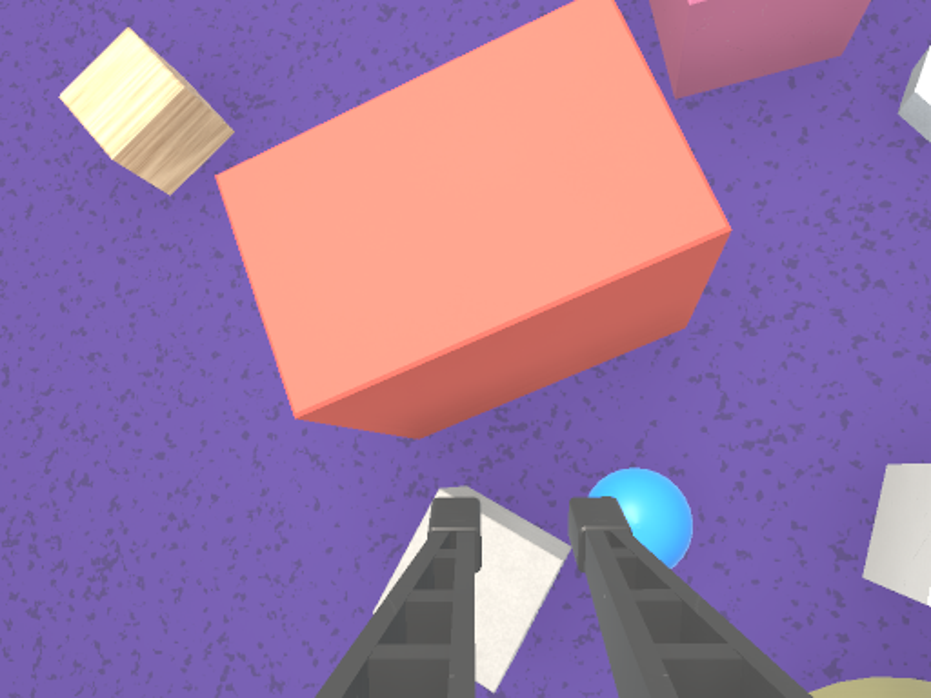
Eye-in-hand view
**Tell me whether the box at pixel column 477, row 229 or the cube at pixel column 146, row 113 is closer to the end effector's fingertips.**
The nearer one: the box.

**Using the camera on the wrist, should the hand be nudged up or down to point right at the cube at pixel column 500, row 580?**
Direction: down.

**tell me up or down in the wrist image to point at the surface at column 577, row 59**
In the picture, up.

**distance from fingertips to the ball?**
Around 5.5cm to the ball.

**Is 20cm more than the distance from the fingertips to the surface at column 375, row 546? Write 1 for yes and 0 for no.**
1

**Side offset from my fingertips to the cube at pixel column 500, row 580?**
Something like 0.3cm left.

